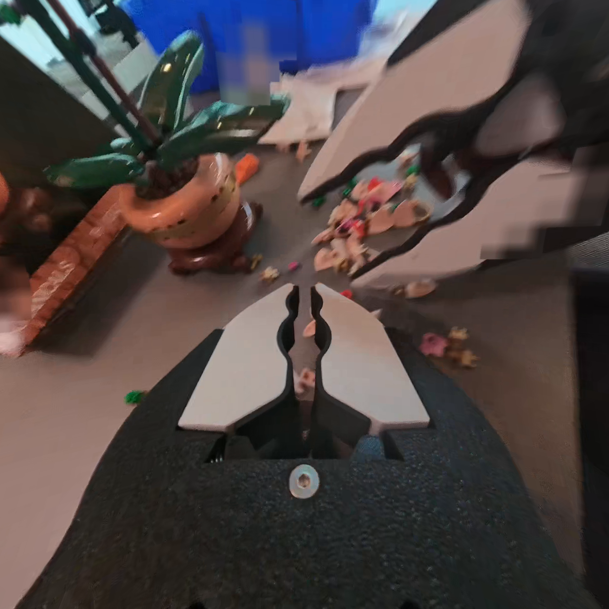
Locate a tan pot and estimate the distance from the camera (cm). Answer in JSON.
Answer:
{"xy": [184, 211], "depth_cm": 15.5}

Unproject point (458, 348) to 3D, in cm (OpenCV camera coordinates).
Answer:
(8.6, 2.5, 14.3)

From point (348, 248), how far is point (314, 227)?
41 millimetres

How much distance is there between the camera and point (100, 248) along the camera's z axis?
20.7 cm

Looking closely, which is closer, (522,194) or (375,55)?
(522,194)

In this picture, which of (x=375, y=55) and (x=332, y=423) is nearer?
(x=332, y=423)

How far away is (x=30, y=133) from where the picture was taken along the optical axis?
7.12 inches

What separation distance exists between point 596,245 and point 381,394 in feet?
2.01

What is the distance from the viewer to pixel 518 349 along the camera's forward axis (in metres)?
0.14

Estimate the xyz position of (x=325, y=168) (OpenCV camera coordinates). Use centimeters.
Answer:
(0.9, -5.7, 10.7)

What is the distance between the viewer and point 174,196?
15.6cm

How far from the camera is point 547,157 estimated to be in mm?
91

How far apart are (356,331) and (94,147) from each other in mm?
256

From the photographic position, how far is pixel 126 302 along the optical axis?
228 mm

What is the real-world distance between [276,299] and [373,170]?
0.18 meters

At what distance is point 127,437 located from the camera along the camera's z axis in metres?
0.06

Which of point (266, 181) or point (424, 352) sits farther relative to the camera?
point (266, 181)

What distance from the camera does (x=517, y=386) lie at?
0.13m

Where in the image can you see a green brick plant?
(171,132)
